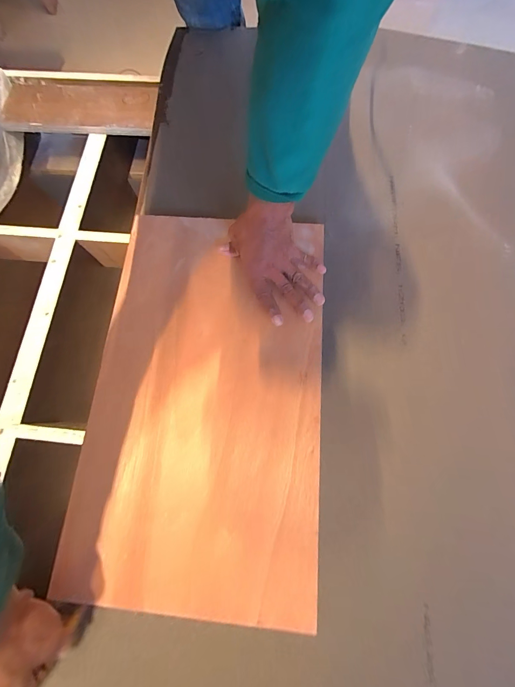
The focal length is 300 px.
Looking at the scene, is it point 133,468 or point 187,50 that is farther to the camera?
point 187,50

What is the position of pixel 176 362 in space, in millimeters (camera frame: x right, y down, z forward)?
(-122, 24, 456)

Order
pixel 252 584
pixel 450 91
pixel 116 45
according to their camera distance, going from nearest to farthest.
pixel 252 584 → pixel 450 91 → pixel 116 45

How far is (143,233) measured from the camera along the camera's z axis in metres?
0.50

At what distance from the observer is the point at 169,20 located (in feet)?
4.83

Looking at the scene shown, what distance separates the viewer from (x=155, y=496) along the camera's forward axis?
0.42 metres

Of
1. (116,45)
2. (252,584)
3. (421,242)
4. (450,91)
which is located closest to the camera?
(252,584)

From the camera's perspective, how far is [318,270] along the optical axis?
0.47 m

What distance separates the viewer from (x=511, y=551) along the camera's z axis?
39.5 cm

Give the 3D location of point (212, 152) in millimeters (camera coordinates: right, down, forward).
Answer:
(-95, -405, 596)

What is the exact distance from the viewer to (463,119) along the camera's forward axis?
557mm

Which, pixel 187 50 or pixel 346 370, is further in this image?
pixel 187 50

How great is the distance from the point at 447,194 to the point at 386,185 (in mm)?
110

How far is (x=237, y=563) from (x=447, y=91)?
905 millimetres

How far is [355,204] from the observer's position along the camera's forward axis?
52.5 centimetres

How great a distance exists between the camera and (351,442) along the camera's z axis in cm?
44.2

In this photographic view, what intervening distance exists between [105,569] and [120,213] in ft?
2.20

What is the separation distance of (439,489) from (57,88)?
1.04 metres

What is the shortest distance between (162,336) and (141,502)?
225mm

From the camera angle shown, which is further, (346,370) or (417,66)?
(417,66)

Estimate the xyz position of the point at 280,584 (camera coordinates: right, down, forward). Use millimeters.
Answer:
(27, 285, 395)

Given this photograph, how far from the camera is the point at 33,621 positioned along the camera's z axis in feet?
1.00

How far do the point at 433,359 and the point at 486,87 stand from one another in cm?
59.2
